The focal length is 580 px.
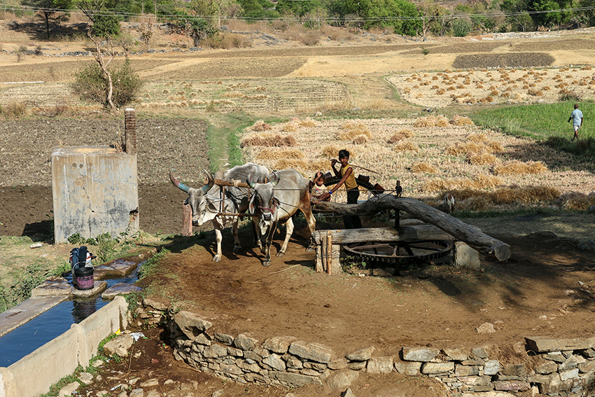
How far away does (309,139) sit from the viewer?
3259 centimetres

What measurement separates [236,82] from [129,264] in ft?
152

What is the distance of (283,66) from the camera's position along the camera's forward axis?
68.1 meters

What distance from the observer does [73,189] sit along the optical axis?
1600cm

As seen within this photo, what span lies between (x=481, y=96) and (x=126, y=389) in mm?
45775

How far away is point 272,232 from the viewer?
1239 centimetres

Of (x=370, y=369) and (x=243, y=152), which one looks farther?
(x=243, y=152)

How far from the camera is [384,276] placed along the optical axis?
1124 cm

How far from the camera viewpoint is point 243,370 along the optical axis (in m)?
8.89

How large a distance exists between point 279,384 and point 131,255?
22.7 feet

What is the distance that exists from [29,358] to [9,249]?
343 inches

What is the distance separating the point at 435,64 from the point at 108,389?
64796 mm

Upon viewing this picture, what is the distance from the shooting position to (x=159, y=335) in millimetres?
10273

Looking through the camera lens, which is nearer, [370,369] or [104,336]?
[370,369]

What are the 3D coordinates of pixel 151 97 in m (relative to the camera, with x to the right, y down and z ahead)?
(-12.82, -8.86, 51.25)

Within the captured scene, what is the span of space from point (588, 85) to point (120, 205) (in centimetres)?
4657

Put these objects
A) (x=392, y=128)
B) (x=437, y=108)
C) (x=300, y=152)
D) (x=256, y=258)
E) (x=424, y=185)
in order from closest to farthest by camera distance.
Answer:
(x=256, y=258) < (x=424, y=185) < (x=300, y=152) < (x=392, y=128) < (x=437, y=108)

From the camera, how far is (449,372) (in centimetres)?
839

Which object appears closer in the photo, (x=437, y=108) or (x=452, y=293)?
(x=452, y=293)

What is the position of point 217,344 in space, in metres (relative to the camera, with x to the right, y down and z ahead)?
(-1.25, 2.27, 9.08)

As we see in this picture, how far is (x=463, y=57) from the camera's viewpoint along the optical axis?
71.6 meters

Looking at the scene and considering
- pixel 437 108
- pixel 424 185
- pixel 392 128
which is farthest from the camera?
pixel 437 108

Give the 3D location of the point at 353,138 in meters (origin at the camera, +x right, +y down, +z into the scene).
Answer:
(3.08, -3.33, 32.28)
